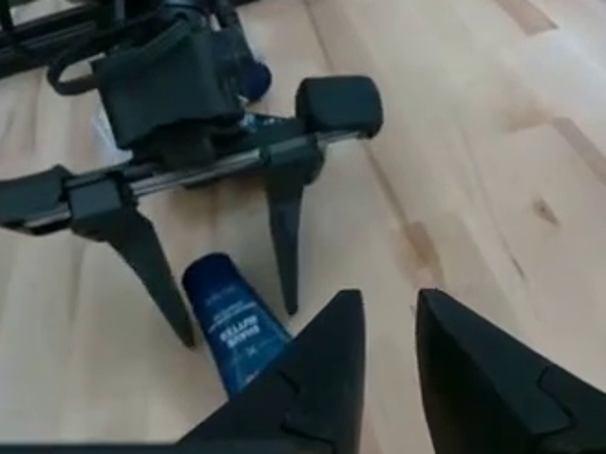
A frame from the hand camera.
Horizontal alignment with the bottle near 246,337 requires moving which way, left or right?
Left, judging by the image.
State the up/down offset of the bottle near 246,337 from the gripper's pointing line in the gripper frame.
Just 87 mm down.
